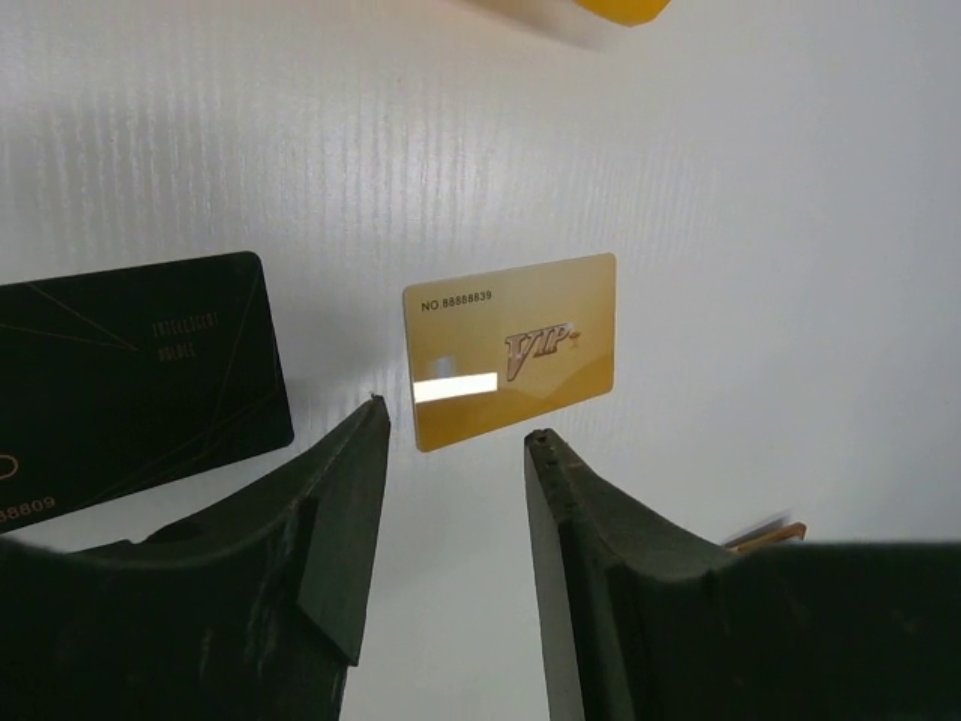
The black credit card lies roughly 7.7 centimeters from the fingertips.
